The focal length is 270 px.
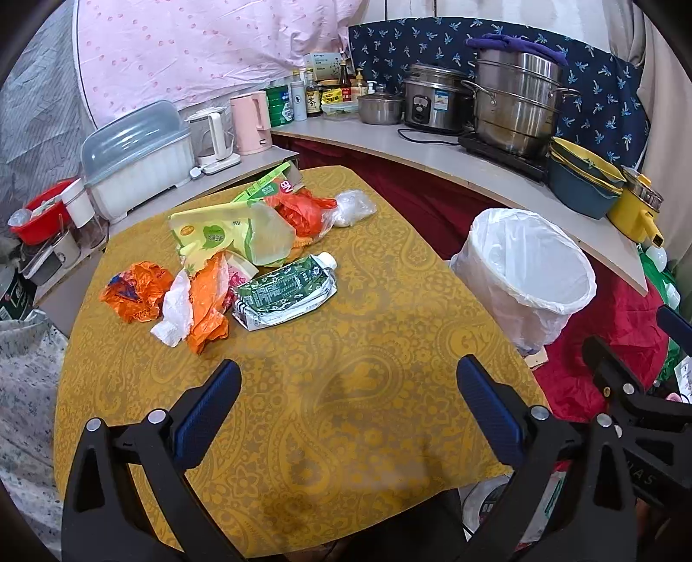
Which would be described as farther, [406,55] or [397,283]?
[406,55]

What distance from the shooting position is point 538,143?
1.722ft

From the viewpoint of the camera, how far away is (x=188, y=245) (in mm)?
327

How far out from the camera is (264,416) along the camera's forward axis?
22.9cm

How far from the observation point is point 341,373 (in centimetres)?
26.2

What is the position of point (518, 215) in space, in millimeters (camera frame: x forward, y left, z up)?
(434, -336, 127)

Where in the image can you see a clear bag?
[354,208]

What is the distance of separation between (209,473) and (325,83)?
1.428m

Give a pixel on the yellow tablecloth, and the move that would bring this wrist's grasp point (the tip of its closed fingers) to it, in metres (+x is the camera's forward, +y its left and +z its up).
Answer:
[346,388], offset (0.120, 0.000, -0.073)

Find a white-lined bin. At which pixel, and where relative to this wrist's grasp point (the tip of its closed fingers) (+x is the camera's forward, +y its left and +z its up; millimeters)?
(525, 273), offset (366, -398, 51)

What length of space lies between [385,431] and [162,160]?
2.905 ft

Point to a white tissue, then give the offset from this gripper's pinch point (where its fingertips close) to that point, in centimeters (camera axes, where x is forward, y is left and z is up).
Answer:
(175, 312), offset (14.4, 20.8, -0.4)

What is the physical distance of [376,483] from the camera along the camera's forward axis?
0.599 ft

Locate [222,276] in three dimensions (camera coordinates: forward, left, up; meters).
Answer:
(0.289, 0.147, 0.005)

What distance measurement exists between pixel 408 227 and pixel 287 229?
8.21 inches

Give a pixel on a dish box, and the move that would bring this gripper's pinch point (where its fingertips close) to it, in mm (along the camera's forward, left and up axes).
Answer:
[137,168], offset (431, 628, 370)

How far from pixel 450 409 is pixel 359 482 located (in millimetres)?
111

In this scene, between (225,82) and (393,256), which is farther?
(225,82)

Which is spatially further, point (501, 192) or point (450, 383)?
point (501, 192)

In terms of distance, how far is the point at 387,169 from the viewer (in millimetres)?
763

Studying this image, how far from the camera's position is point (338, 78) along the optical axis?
105.9cm

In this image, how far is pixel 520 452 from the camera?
0.175 ft

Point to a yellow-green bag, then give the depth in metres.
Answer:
[229, 232], 0.305 metres
